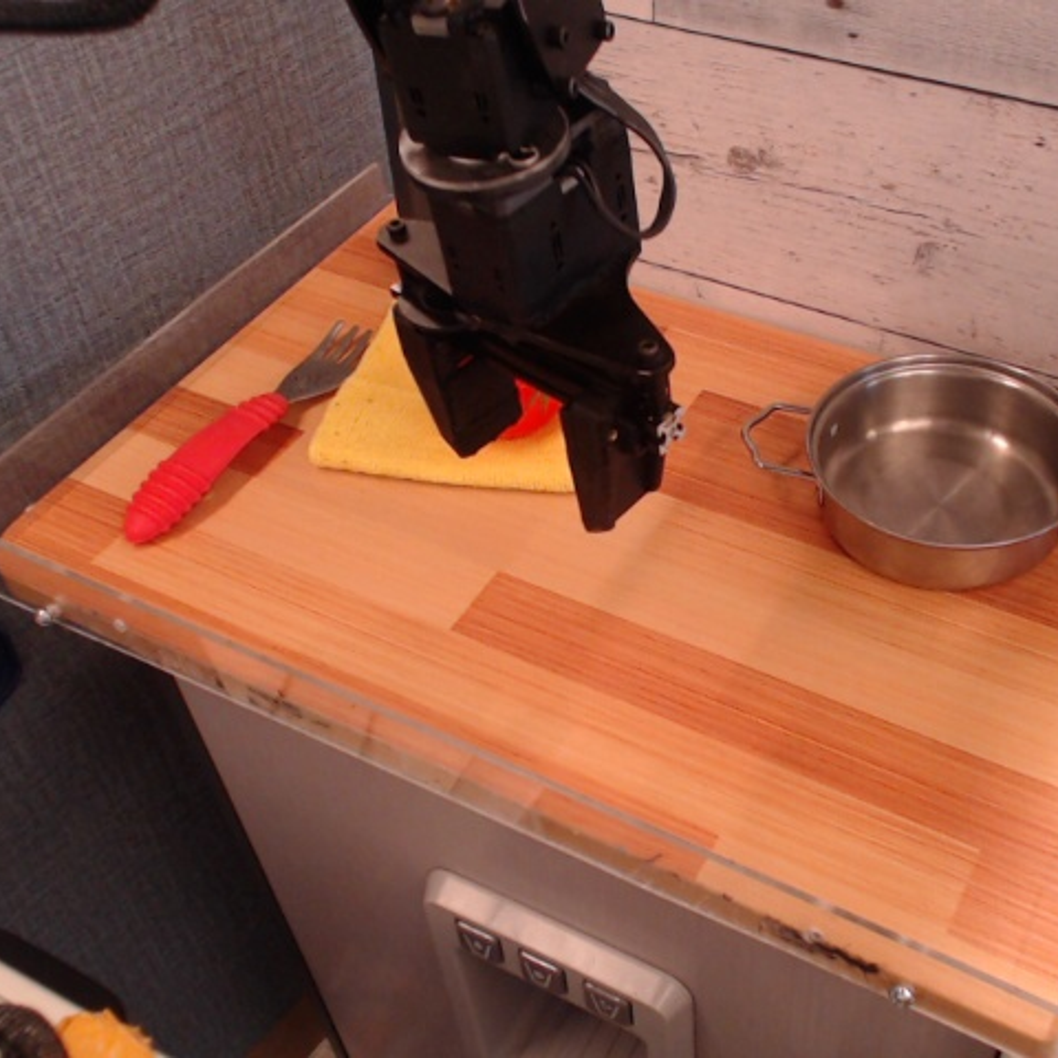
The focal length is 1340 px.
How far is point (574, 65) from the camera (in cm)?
30.3
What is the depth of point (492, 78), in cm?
28.8
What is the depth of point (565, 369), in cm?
35.0
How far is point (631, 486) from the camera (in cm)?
37.3
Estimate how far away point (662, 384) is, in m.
0.331
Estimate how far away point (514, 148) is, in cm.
30.1
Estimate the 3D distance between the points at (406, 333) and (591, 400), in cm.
6.7
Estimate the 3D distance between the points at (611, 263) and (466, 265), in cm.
3.9
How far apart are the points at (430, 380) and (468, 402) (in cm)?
1.7
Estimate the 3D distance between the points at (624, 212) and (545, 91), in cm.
5.0
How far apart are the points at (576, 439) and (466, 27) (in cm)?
10.5
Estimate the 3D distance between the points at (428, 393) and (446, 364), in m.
0.012
